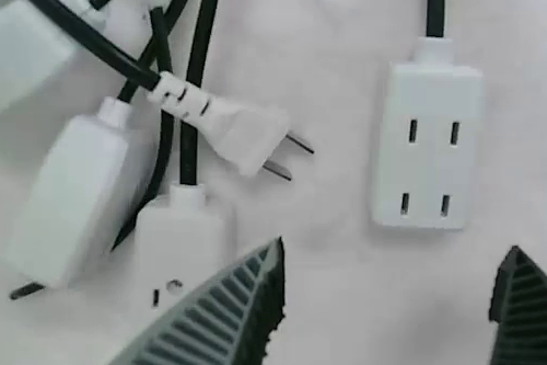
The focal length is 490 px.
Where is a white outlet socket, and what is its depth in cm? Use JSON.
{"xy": [428, 147], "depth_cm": 15.3}
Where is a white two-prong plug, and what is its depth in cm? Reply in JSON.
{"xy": [239, 130], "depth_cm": 14.8}
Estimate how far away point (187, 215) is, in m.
0.155
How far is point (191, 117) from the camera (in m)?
0.141
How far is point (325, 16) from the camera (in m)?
0.154
